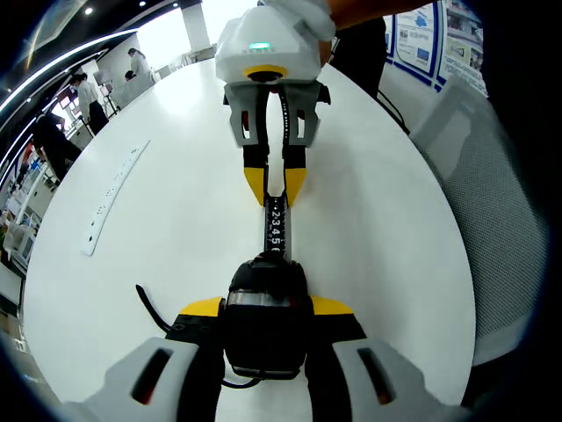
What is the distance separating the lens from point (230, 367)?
0.12 meters

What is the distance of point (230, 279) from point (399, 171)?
0.27m

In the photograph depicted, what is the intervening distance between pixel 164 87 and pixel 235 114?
1022 mm

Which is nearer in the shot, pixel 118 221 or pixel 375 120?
pixel 118 221

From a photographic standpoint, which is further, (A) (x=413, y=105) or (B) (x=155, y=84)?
(A) (x=413, y=105)

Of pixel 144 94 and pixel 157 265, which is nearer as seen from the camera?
pixel 157 265

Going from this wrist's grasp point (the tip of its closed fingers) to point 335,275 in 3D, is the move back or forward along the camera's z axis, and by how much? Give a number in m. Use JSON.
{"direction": "forward", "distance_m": 0.045}

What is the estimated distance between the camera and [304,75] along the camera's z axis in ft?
0.34

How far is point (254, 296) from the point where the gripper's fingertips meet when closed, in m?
0.04

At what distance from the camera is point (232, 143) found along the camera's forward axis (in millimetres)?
285

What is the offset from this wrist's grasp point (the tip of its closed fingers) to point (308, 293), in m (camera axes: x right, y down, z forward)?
(0.028, 0.013, 0.038)

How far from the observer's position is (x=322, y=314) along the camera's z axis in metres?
0.08

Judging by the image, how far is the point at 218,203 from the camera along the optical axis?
217 millimetres

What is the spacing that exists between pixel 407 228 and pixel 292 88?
194mm

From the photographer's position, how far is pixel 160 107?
48.7 centimetres

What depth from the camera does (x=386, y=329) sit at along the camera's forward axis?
12.4 centimetres

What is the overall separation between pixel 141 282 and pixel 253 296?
0.557 ft

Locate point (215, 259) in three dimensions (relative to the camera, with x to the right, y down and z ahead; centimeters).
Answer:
(-5.8, 4.6, 17.8)

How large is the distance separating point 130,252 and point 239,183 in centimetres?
17.6

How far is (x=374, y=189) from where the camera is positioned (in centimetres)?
21.1

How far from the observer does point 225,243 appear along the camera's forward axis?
18.8 cm

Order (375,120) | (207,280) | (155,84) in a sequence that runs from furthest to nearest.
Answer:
(155,84) > (375,120) > (207,280)

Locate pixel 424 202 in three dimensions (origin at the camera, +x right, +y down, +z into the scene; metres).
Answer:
(0.209, -0.016, 0.193)

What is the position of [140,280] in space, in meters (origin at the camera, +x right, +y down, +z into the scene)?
(-0.156, 0.078, 0.166)

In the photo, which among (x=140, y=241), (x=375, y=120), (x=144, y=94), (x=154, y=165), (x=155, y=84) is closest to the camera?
(x=140, y=241)

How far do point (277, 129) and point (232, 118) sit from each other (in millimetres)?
158

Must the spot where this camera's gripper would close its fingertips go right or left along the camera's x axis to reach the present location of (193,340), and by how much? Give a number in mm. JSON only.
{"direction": "left", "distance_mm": 36}
